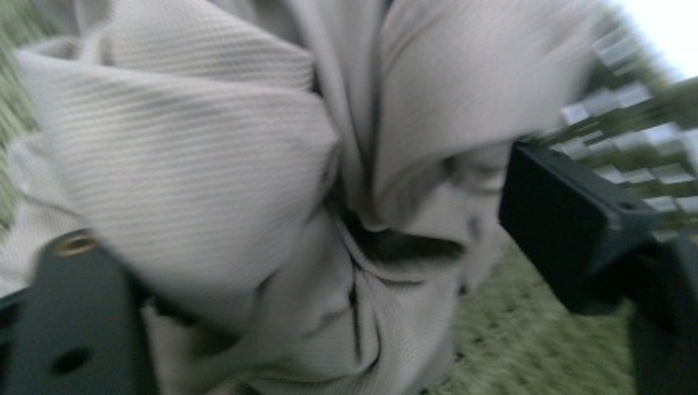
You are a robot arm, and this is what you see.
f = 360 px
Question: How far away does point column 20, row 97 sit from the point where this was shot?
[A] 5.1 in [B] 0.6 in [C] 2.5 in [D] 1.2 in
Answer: A

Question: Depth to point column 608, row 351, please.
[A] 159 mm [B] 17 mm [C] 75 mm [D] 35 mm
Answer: A

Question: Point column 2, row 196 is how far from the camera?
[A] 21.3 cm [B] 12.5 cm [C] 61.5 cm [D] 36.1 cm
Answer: B

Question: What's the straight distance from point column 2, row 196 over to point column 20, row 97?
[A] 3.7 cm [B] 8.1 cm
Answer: A

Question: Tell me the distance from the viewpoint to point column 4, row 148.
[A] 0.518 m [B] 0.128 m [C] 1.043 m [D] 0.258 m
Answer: B

